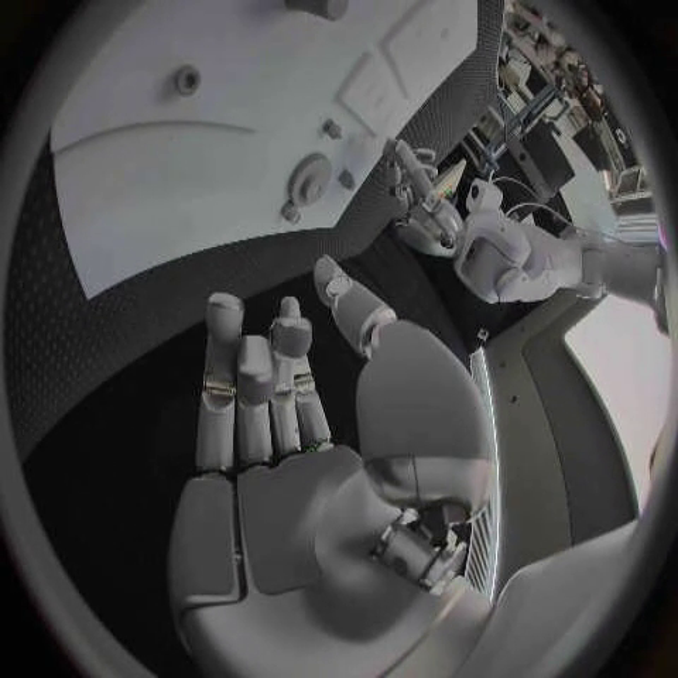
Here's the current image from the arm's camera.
Query: Pixel 221,270 is how far from the camera?
A) 7.5 centimeters
B) 22.0 centimeters
C) 12.8 centimeters
Result: B
Query: Pixel 173,225 is how far from the camera?
A) 23.5 centimeters
B) 5.8 centimeters
C) 11.7 centimeters
Result: C
Query: Pixel 247,178 is how far from the camera?
A) 14.5 centimeters
B) 8.4 centimeters
Result: A
Query: Pixel 342,225 is how far from the camera?
A) 25.7 centimeters
B) 39.9 centimeters
Result: B
Query: Pixel 184,295 is how far from the camera?
A) 35.4 centimeters
B) 19.5 centimeters
Result: B
Query: Pixel 232,245 is how far from the camera?
A) 20.3 centimeters
B) 37.7 centimeters
C) 70.1 centimeters
D) 10.9 centimeters
Result: A
Query: Find the distance between pixel 372,146 and the camera.
A) 10.6 centimeters
B) 5.1 centimeters
C) 2.4 centimeters
D) 22.3 centimeters
Result: D
